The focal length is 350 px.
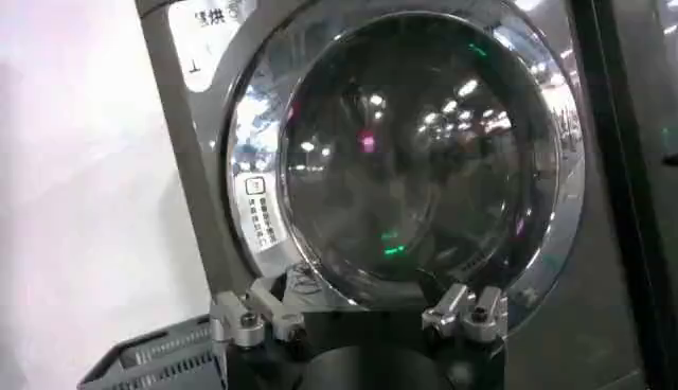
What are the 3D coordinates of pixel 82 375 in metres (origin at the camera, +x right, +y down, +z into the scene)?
(-0.907, 0.642, 1.237)

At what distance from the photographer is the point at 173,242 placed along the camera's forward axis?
4.206ft

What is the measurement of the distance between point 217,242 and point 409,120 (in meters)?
0.333

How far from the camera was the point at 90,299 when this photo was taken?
1242mm

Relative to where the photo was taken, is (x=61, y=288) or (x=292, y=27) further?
(x=61, y=288)

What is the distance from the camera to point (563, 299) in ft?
1.889

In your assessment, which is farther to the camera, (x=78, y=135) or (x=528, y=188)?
(x=78, y=135)

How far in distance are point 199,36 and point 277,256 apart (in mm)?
320

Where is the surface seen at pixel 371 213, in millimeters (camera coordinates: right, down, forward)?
(52, 27, 522)

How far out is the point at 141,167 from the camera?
1.270 metres

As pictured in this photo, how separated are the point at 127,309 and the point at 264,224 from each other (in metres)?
1.087

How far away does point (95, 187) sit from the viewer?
1249 mm

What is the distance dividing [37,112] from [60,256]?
1.693ft

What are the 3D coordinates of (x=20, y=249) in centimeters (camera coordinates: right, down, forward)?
(-110.6, 18.9, 121.5)

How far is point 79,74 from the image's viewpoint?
124.6cm

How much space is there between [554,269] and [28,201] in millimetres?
1575

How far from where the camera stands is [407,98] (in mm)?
519

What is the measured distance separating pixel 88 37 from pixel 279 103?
3.979 ft

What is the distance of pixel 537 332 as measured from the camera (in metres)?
0.568

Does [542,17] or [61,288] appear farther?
[61,288]

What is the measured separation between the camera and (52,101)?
4.044 ft
